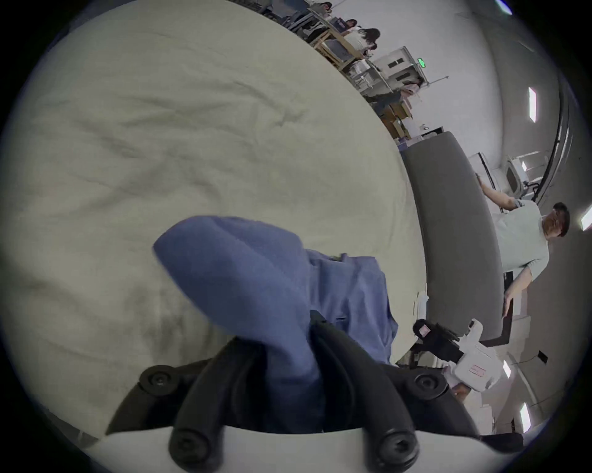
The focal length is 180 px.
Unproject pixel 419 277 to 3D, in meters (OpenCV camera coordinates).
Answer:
(0.599, 0.196, 0.702)

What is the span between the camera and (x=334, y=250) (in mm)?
274

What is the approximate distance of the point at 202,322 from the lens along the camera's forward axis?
0.430 ft

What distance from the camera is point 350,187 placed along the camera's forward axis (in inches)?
14.17

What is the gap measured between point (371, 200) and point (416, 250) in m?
0.528

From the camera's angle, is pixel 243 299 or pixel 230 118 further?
pixel 230 118

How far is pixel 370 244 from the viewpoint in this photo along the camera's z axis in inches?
14.52

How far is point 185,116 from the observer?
0.484 ft

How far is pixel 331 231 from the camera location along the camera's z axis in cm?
27.9

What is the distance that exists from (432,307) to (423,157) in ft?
3.493

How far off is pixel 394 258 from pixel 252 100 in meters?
0.529

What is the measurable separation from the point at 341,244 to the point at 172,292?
0.825ft

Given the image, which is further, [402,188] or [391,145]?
[391,145]

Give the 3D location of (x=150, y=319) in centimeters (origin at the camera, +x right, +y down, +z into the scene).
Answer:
(-12.3, 6.9, 10.3)

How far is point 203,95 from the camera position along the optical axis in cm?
16.4

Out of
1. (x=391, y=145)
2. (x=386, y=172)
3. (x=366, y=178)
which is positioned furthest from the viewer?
(x=391, y=145)

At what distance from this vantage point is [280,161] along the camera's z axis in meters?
0.235

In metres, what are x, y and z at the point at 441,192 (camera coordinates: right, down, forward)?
(0.966, -0.295, 0.875)

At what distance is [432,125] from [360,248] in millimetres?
8063

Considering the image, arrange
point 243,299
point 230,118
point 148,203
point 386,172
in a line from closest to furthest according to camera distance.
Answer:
point 243,299 < point 148,203 < point 230,118 < point 386,172

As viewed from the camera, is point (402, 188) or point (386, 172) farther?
point (402, 188)

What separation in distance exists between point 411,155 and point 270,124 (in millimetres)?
1387

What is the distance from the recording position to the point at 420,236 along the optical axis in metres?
0.877
